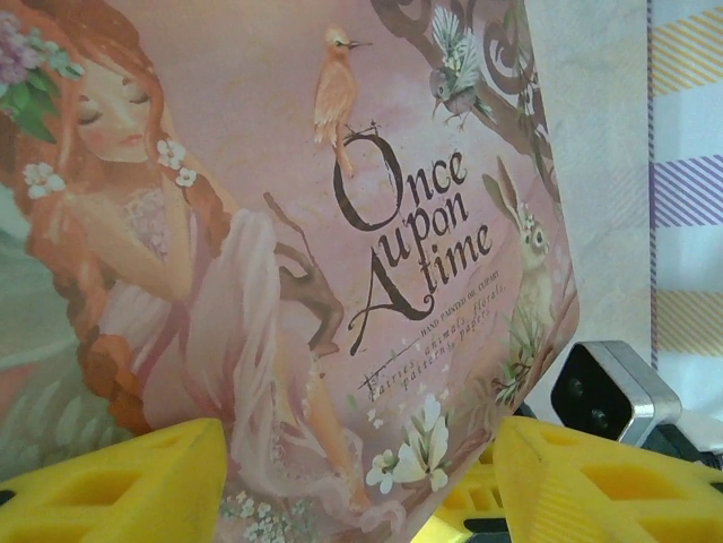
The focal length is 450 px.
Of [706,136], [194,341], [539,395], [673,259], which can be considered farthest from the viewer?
[673,259]

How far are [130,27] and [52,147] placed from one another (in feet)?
0.092

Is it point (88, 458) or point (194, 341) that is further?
point (194, 341)

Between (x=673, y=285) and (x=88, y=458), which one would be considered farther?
(x=673, y=285)

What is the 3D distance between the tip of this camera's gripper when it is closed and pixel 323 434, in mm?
29

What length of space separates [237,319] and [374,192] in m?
0.054

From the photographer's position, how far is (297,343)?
0.112 m

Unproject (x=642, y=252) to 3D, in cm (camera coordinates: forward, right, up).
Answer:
(53.9, 35.2, 2.5)

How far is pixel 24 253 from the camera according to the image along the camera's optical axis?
0.243ft

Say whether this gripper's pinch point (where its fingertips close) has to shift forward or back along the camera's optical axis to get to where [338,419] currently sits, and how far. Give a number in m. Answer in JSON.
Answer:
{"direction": "forward", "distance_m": 0.030}

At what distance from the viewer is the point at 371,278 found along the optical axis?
128mm

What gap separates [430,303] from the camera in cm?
14.6

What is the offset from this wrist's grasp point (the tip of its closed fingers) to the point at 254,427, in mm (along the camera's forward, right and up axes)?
(12, -25, -1)

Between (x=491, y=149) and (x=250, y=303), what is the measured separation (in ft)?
0.352

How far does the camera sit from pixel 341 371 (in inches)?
4.81

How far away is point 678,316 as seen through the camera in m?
0.609

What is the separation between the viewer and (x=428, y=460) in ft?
0.480

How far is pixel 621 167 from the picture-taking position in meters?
0.485

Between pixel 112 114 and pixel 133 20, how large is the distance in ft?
0.063

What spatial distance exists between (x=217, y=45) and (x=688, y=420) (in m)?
0.207

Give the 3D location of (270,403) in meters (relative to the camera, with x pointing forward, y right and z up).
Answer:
(0.108, -0.021, -0.032)

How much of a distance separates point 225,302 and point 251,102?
4.6 cm

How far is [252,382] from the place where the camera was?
0.342 feet

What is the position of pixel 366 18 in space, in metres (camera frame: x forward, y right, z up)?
(0.122, 0.003, 0.070)

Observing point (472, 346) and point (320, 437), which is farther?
point (472, 346)

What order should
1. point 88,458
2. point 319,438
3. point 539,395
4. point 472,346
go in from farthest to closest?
point 539,395
point 472,346
point 319,438
point 88,458

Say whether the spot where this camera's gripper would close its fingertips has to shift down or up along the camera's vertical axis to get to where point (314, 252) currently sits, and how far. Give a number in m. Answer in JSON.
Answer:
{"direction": "up", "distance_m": 0.040}
